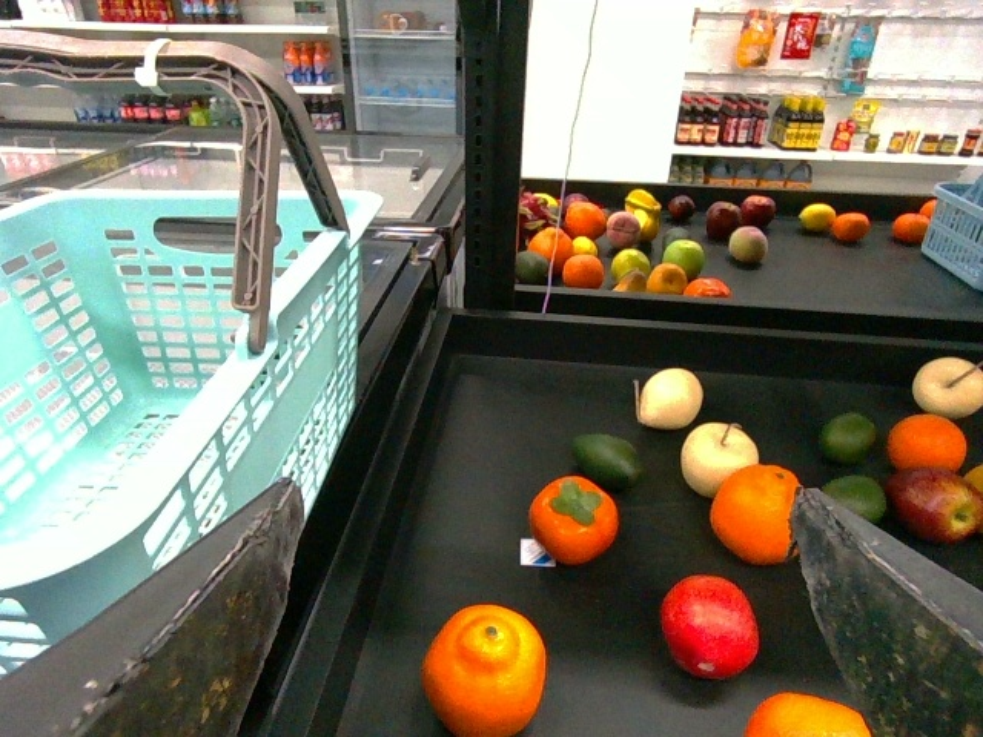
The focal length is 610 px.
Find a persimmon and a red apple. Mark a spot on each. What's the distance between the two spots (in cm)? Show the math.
Persimmon: pixel (572, 518), depth ≈ 58.4 cm
Red apple: pixel (708, 627), depth ≈ 48.5 cm
Difference across the image ≈ 11.6 cm
Depth difference = 58.4 − 48.5 = 9.9 cm
Straight-line distance = √(difference across the image² + depth difference²) = √(11.6² + 9.9²) = 15.3 cm
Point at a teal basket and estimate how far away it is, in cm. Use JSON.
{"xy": [137, 386], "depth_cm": 54.3}
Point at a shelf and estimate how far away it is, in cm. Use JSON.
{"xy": [460, 447], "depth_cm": 76.7}
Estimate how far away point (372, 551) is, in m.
0.540
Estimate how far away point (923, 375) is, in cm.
83.6
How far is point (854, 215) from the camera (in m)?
1.448
